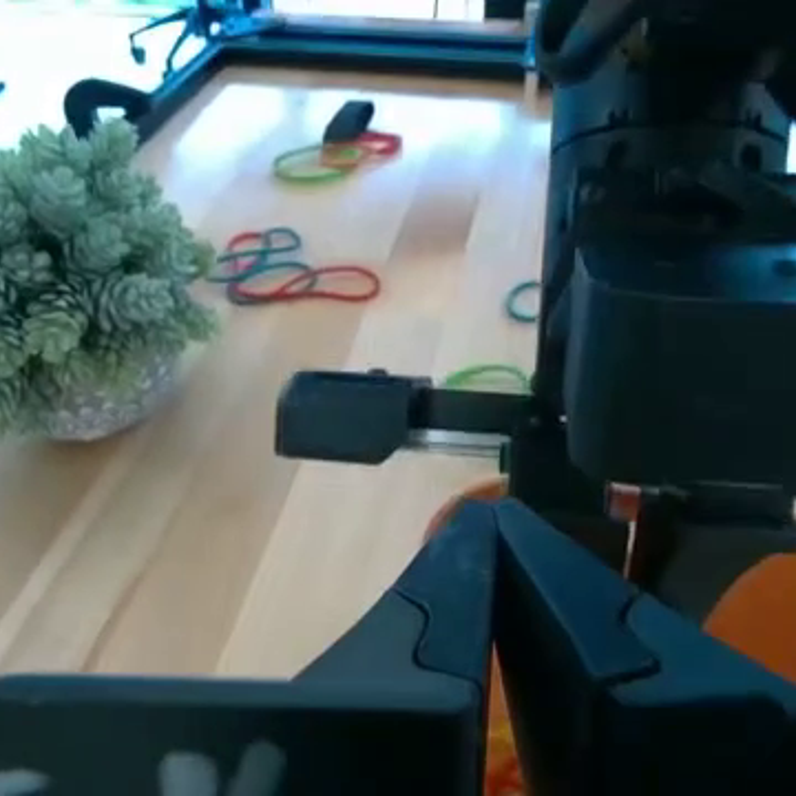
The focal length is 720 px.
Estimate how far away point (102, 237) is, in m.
0.277
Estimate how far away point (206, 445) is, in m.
0.354
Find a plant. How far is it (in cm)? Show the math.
Position in the image: (32, 257)
Edges: (11, 433), (27, 133)
Size in pixels = sqrt((27 - 11)^2 + (433 - 133)^2) = 300 px
Actual size ≈ 12.2 cm
Depth = focal length * actual size / size in pixels = 720 * 12.2 / 300 = 29.3 cm
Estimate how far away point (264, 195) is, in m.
0.531
